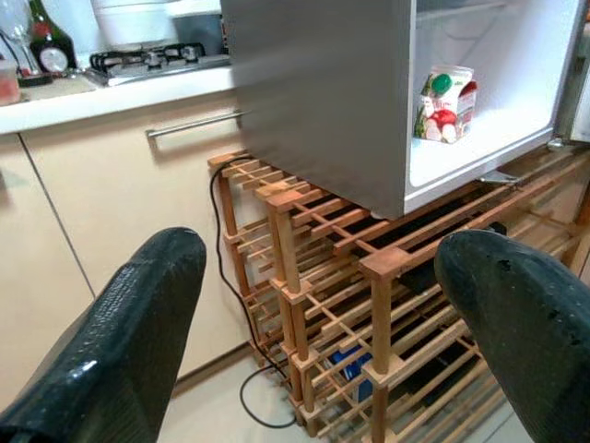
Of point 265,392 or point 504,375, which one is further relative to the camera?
point 265,392

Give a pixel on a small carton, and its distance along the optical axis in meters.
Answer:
(441, 104), 0.646 meters

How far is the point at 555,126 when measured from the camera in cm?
68.7

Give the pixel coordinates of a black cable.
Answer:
(243, 397)

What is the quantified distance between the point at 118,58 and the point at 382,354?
816 millimetres

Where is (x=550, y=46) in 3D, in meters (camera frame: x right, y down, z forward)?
(0.395, -0.264, 0.578)

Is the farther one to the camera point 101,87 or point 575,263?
point 575,263

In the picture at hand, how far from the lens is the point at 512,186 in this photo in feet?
2.065

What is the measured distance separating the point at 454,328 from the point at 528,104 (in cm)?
39.7

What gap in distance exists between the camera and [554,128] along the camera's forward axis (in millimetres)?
673

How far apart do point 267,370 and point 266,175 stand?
62.2 cm

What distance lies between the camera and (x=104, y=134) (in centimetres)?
67.0

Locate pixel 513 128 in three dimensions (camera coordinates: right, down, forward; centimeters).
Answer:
(38.0, -15.4, 64.9)

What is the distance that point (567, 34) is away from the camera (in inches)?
21.81

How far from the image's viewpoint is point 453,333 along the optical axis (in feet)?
2.109

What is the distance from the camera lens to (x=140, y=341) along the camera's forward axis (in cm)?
6.3

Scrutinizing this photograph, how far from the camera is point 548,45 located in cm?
58.0

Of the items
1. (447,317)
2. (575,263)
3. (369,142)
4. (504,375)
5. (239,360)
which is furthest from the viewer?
(239,360)

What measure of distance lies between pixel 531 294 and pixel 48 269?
31.90 inches
